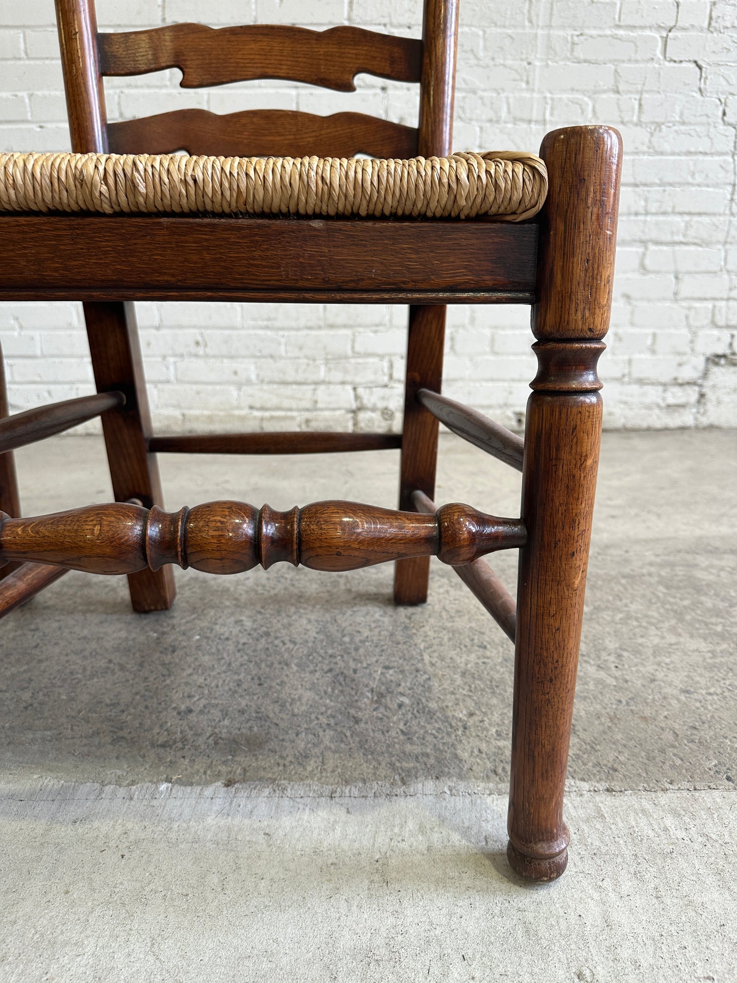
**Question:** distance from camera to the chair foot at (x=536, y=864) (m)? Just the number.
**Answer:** 0.644

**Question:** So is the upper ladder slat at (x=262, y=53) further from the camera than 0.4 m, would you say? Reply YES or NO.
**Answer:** YES

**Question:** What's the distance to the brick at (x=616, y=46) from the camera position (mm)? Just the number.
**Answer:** 1831

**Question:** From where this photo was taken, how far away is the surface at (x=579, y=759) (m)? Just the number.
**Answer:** 0.776

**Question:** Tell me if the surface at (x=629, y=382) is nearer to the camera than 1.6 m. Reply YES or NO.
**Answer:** NO

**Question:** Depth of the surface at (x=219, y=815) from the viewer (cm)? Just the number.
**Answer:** 70.8

